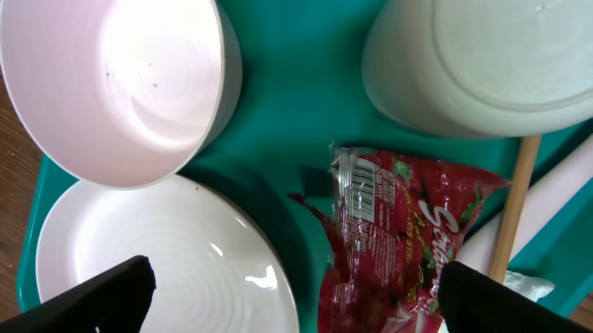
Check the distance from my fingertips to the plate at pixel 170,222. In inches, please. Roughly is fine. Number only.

5

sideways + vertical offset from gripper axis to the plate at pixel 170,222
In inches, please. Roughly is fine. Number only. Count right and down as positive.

[-3, 2]

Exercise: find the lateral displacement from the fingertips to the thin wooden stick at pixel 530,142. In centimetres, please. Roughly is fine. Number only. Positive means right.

10

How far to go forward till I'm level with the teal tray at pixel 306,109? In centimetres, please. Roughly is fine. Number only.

9

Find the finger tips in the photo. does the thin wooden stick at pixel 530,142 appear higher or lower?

higher

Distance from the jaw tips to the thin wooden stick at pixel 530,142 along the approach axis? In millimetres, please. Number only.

54

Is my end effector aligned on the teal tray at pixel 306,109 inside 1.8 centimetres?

no

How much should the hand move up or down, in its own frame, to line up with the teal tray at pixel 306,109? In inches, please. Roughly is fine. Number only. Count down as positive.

-1

